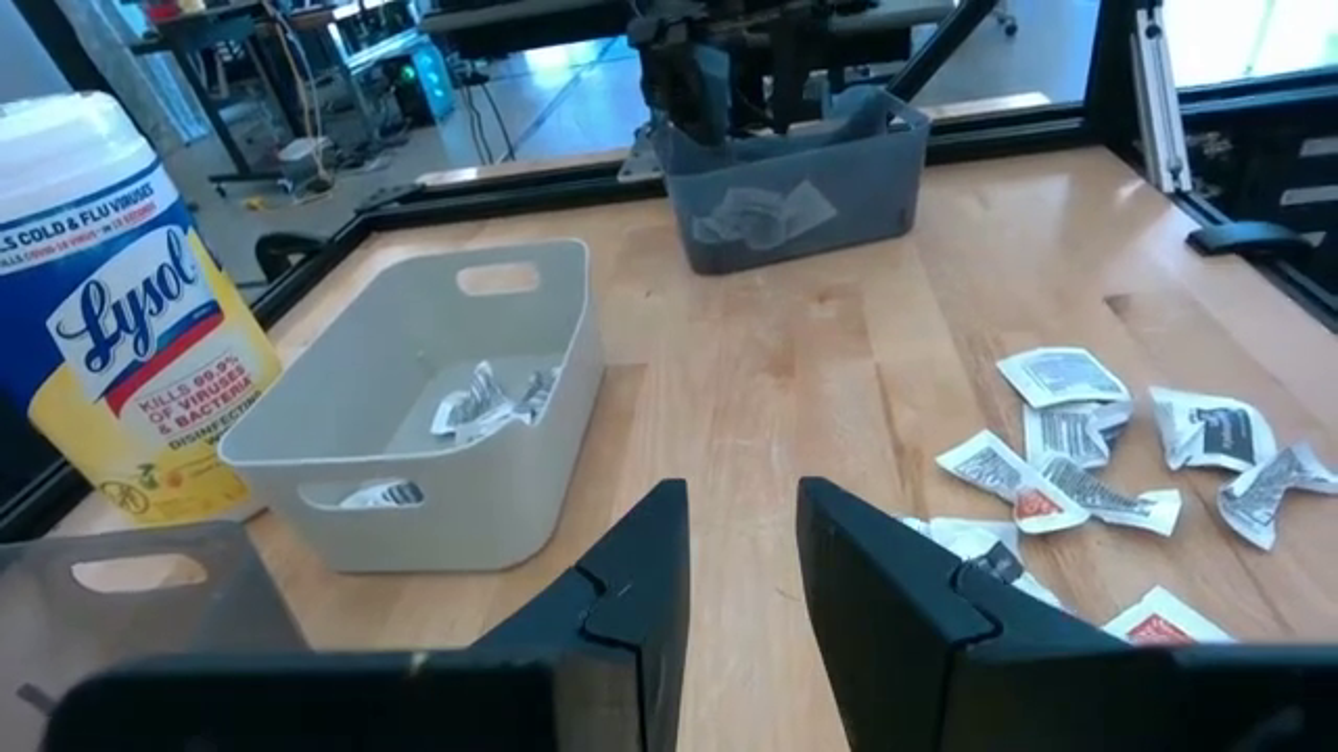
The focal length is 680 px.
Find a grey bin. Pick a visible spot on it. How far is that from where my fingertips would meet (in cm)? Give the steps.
Where the fingertips would meet: at (737, 500), depth ≈ 11.0 cm
Grey bin: at (801, 195), depth ≈ 48.8 cm
Forward = object depth − fingertip depth = 48.8 − 11.0 = 37.8 cm
Right of the fingertips ≈ 8.1 cm
Down from the fingertips ≈ -15.4 cm
Total distance = √(forward² + right² + down²) = √(37.8² + 8.1² + (-15.4)²) = 41.6 cm
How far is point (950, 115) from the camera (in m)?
0.67
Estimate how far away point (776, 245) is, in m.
0.51
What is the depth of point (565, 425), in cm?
34.5
